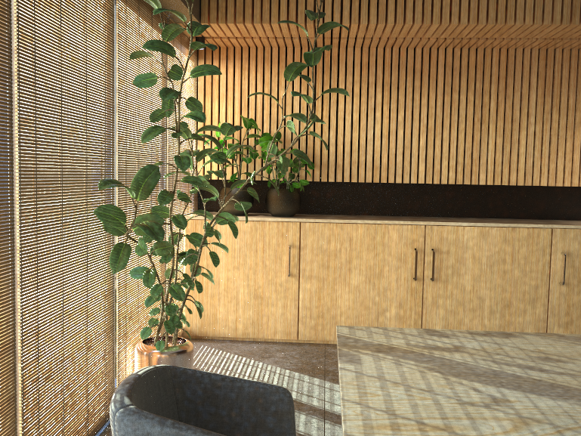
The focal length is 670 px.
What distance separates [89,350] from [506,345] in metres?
2.44

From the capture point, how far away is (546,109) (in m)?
7.11

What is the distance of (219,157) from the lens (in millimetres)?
5220

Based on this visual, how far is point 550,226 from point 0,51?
210 inches

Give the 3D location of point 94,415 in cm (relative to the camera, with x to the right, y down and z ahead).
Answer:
(-124, 126, 420)

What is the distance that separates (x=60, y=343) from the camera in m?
3.62

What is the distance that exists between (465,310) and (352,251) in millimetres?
1258

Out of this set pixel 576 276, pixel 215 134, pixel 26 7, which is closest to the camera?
pixel 26 7

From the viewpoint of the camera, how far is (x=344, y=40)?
6776 millimetres

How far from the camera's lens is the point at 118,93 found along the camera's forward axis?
4.56 m

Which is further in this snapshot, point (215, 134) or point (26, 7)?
point (215, 134)

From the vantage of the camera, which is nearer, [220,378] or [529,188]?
[220,378]

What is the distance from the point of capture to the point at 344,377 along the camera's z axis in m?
2.60

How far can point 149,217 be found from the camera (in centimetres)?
418

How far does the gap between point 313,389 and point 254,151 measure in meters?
2.77

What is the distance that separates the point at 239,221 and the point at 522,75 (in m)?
3.35

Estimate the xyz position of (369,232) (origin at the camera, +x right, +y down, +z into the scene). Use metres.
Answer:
(0.79, 0.14, 6.68)

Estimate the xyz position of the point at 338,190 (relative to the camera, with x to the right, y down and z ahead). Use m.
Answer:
(0.53, -0.31, 7.47)

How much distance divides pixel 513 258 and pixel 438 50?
2322 mm

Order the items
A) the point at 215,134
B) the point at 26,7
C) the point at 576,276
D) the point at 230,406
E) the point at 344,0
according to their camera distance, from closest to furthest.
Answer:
1. the point at 230,406
2. the point at 26,7
3. the point at 344,0
4. the point at 576,276
5. the point at 215,134

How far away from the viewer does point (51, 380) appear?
3.53 metres

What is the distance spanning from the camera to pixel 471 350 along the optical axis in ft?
9.99

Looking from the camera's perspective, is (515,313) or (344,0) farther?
(515,313)
